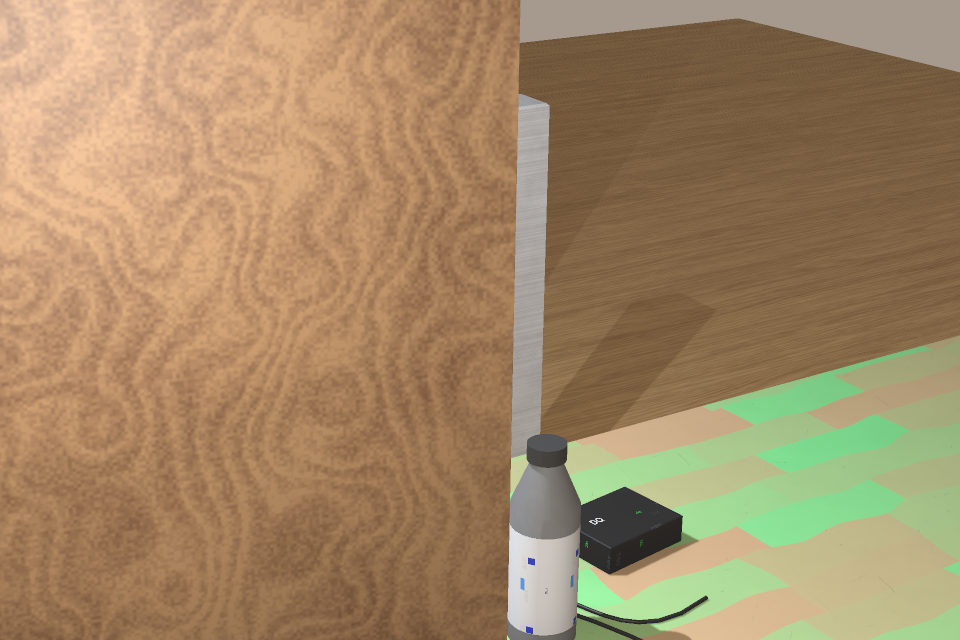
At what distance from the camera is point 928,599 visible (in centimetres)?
122.5

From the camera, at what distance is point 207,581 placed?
2.481 feet

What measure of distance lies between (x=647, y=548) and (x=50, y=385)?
696 millimetres

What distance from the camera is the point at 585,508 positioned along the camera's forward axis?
4.288 feet

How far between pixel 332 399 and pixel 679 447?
2.575 feet

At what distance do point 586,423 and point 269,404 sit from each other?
7.344 feet

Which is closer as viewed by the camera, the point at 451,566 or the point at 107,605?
the point at 107,605

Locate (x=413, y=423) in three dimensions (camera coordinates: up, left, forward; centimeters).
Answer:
(-5.2, 3.4, 76.5)

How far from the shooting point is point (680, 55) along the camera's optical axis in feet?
20.388

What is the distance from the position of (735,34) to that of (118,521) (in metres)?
6.208

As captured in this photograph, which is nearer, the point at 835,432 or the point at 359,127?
the point at 359,127

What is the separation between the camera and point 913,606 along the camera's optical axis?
1215 mm

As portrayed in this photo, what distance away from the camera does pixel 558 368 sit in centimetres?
319.4

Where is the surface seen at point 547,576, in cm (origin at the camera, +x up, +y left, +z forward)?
(-19.1, -5.0, 112.5)

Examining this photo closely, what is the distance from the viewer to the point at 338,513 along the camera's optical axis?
76.8 cm

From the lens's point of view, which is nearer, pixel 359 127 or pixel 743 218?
pixel 359 127

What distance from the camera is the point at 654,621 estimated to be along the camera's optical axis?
1.187 m

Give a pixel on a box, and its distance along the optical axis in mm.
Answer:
[625, 529], 1274 mm
